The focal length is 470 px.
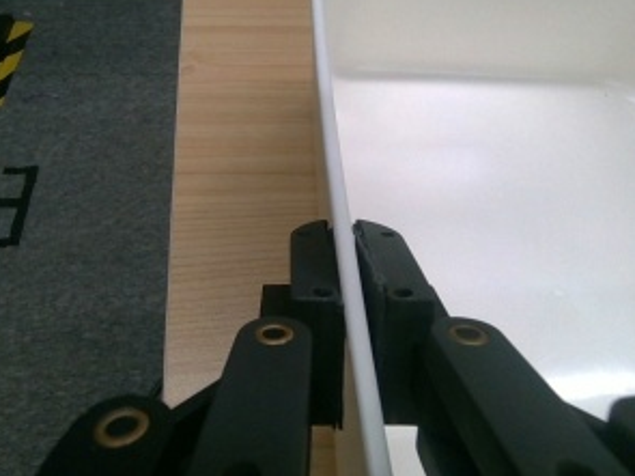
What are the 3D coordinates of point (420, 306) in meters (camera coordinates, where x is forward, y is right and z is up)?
(0.076, 0.016, -0.011)

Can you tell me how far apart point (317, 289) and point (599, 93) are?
251 millimetres

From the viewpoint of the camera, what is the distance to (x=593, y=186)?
0.22 m

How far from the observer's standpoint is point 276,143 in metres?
0.22

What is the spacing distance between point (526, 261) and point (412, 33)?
12.4cm

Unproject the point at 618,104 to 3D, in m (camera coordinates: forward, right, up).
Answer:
(0.256, 0.160, 0.071)

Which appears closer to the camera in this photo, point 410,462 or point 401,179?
point 410,462

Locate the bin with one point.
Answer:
(326,115)

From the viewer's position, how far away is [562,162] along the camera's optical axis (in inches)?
9.04

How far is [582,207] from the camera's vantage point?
216mm

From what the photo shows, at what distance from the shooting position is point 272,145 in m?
0.22

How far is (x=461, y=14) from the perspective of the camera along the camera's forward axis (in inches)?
9.01

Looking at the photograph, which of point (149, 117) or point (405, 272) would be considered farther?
point (149, 117)

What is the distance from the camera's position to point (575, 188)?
0.727 ft

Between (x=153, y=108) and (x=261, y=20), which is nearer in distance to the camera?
(x=261, y=20)

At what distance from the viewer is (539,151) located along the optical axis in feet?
0.76

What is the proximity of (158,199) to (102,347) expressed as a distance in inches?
12.50

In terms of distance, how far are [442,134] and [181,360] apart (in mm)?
159
